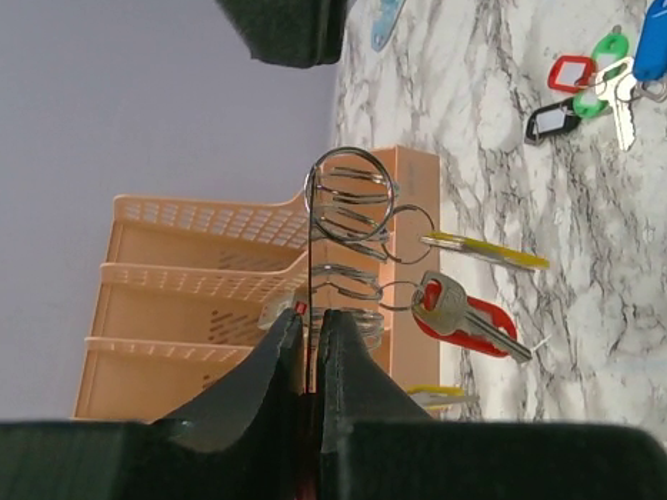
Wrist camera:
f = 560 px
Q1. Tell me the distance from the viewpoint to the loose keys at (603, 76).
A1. ~31.6cm.

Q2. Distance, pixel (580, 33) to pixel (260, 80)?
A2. ~57.0cm.

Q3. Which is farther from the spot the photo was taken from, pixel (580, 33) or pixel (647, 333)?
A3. Pixel (580, 33).

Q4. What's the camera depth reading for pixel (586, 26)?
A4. ~34.5cm.

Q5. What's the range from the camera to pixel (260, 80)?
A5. ~84.0cm.

